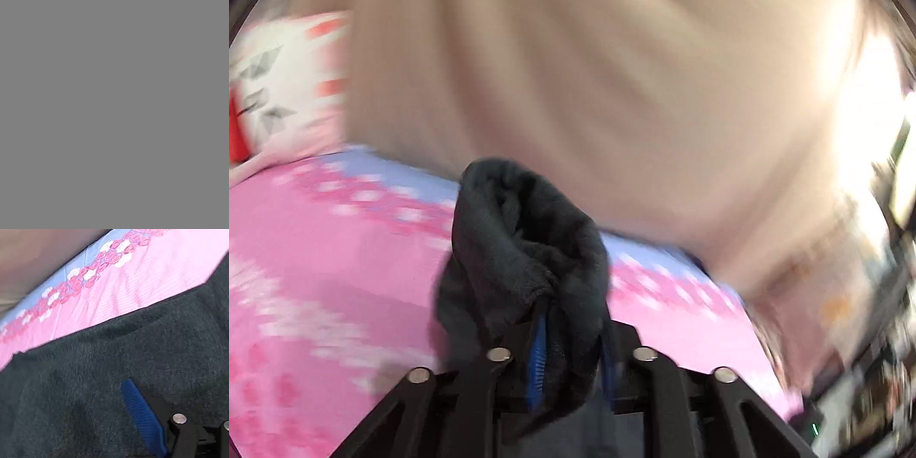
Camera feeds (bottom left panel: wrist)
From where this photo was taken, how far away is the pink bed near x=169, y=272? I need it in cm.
Maybe 23.5 centimetres.
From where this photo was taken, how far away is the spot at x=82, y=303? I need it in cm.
Maybe 32.1 centimetres.
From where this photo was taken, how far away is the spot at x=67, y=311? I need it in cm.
Maybe 33.5 centimetres.
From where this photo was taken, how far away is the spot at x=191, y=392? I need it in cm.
Maybe 12.8 centimetres.
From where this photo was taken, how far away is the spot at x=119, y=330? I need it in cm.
Maybe 20.4 centimetres.
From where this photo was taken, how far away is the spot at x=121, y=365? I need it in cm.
Maybe 17.6 centimetres.
